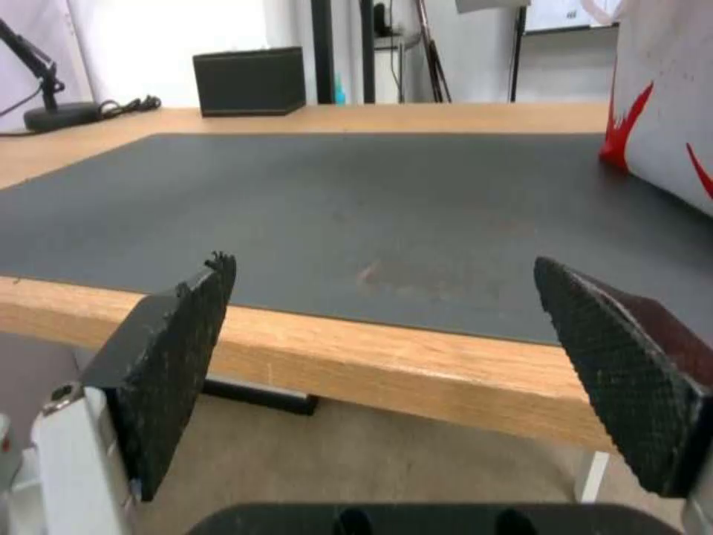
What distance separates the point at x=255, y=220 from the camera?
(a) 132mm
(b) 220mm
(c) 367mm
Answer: (c)
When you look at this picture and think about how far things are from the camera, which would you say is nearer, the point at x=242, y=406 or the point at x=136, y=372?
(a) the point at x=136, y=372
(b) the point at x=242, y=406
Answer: (a)
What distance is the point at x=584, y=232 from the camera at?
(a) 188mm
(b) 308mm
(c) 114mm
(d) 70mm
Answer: (b)
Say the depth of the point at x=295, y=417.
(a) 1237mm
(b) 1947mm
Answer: (a)
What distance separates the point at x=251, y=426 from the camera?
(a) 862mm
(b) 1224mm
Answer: (b)
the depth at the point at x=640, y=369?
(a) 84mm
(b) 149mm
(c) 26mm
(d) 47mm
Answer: (a)
